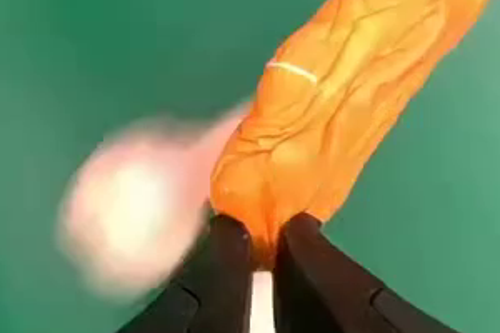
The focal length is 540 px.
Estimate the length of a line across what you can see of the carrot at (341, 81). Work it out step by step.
Real size: about 3.5 cm
Edges: (285, 40), (396, 121)
Size in pixels = sqrt((396 - 285)^2 + (121 - 40)^2) = 137 px
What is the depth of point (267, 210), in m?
0.105
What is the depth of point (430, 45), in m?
0.135
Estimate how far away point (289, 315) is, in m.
0.085
